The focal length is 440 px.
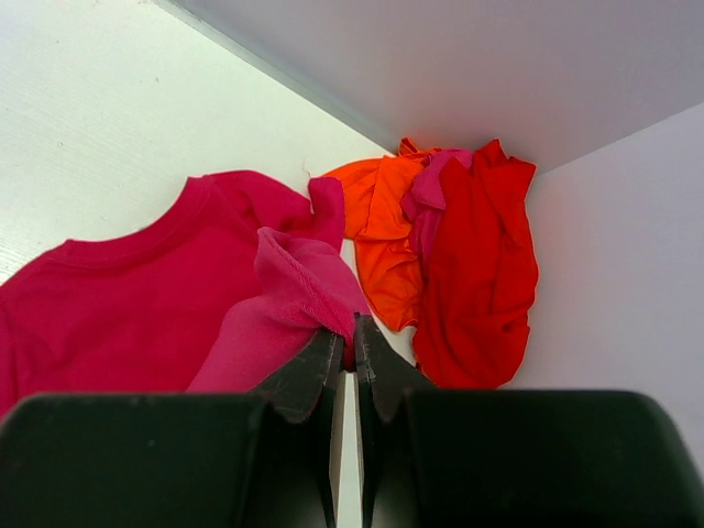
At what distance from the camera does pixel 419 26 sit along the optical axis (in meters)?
0.482

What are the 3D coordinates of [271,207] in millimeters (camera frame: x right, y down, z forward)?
(-89, -63, 503)

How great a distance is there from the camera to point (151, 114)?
0.482 meters

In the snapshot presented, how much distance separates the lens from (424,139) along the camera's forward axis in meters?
0.647

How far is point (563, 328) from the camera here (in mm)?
495

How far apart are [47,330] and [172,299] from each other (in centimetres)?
11.0

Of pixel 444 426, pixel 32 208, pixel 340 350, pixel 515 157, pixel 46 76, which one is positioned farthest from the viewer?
pixel 515 157

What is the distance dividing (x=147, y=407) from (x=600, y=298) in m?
0.528

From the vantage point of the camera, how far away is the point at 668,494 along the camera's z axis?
2.9cm

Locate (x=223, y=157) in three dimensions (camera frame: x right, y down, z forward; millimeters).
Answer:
(-148, -124, 513)

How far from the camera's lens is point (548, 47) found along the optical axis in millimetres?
460

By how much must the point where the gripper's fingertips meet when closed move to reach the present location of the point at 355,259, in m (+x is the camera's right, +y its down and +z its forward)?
(0.010, -0.025, 0.422)

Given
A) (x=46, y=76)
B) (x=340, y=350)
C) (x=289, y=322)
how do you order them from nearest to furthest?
1. (x=340, y=350)
2. (x=289, y=322)
3. (x=46, y=76)

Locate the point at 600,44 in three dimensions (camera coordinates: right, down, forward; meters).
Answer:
(0.259, -0.224, 0.441)

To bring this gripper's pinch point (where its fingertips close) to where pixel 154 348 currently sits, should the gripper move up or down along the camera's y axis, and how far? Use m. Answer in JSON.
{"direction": "down", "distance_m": 0.065}

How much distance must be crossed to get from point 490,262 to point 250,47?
1.357 ft

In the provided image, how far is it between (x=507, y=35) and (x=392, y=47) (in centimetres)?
13.2

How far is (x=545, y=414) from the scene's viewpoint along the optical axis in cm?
3.2

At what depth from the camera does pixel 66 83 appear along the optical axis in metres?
0.446

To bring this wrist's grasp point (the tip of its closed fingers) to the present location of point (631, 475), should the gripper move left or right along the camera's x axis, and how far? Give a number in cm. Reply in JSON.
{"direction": "right", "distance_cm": 1.9}

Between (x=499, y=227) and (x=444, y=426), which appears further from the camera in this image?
(x=499, y=227)

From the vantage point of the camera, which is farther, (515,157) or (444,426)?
(515,157)

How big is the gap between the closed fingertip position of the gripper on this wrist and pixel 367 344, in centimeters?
4.3

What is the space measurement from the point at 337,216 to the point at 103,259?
253 millimetres

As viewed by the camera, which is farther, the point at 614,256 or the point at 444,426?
the point at 614,256

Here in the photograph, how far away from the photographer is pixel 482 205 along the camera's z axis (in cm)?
53.5

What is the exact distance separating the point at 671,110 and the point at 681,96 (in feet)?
0.068
